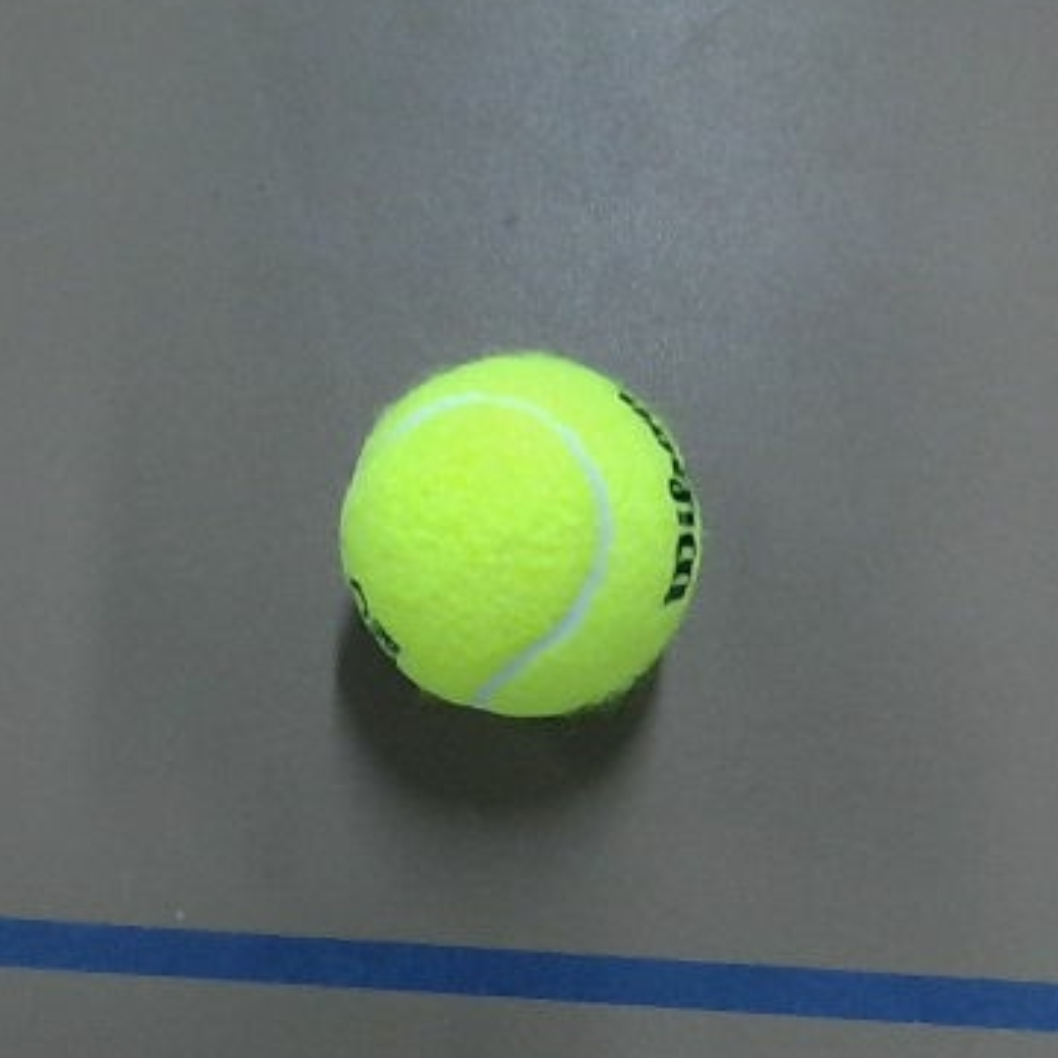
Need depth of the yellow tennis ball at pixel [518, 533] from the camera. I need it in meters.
0.231 meters
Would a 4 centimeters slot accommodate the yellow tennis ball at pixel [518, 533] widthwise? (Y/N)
N
